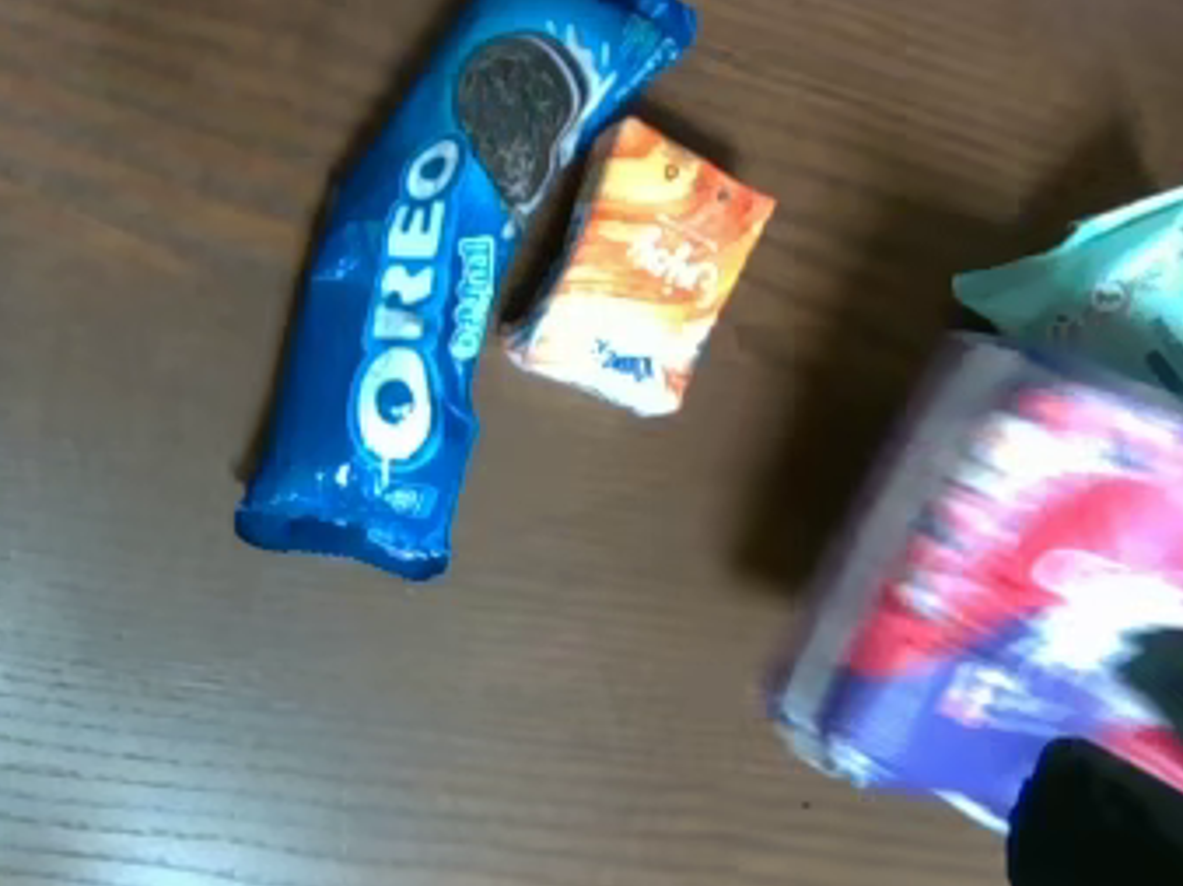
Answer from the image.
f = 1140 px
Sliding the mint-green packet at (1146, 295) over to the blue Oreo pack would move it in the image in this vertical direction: up.
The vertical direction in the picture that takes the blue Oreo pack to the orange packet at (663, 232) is down.
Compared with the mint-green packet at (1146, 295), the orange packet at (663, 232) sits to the left in the photo.
